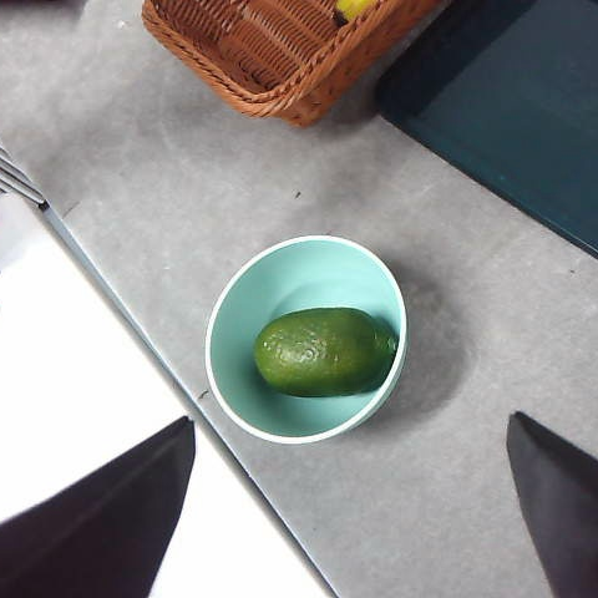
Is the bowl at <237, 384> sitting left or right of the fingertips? left
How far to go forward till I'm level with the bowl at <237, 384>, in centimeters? 18.3
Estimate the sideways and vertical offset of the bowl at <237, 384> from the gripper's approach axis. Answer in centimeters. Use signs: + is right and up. [-6.7, -9.4]
